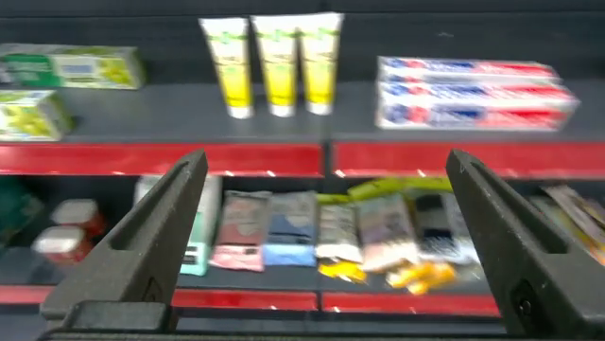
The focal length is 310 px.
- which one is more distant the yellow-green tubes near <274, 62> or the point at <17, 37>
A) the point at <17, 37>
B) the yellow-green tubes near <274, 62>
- A) the point at <17, 37>
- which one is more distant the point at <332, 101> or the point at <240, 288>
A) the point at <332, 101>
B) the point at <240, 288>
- B) the point at <240, 288>
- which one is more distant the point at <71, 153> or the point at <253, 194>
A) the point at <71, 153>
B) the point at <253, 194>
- B) the point at <253, 194>
